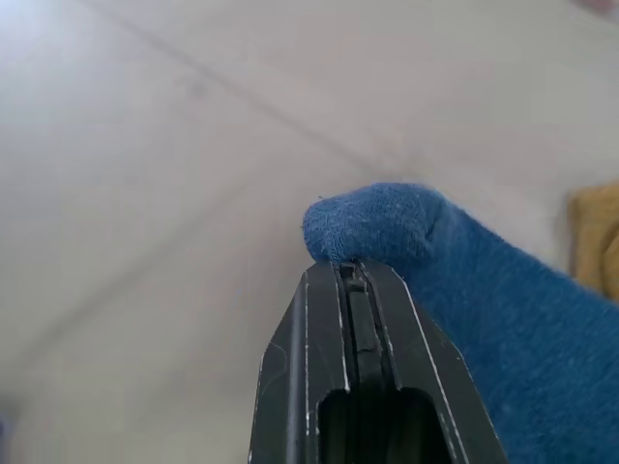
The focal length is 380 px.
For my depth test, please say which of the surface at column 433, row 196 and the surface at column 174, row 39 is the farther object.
The surface at column 174, row 39.

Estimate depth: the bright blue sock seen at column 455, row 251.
112 mm.

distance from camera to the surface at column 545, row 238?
166 mm.

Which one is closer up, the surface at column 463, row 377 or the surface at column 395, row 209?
The surface at column 463, row 377.

